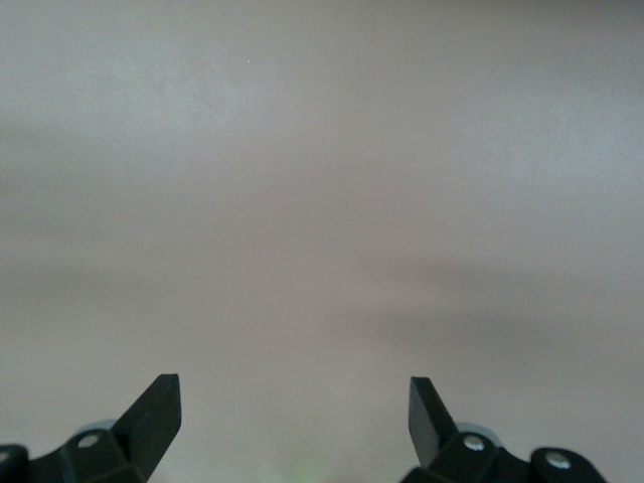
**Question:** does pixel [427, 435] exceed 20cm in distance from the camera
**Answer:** no

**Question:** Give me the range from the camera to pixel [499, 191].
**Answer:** 56.1cm

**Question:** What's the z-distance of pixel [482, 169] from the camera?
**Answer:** 55.5cm

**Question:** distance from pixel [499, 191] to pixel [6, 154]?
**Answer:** 71.2cm

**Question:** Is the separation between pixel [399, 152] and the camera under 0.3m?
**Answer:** no

